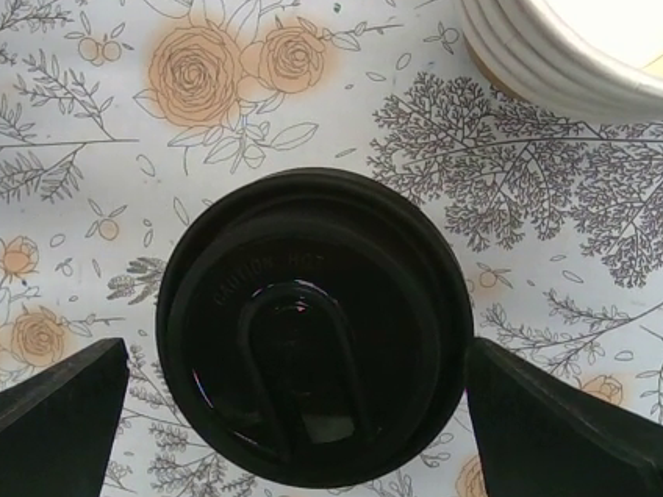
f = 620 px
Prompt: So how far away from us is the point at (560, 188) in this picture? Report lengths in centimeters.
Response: about 24.7cm

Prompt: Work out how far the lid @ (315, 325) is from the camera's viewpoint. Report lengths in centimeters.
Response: about 15.5cm

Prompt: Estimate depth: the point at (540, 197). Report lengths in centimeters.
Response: about 24.8cm

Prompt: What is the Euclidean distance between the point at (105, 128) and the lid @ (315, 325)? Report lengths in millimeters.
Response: about 159mm

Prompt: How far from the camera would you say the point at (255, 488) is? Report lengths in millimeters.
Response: about 277mm

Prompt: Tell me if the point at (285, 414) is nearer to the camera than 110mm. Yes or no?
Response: no

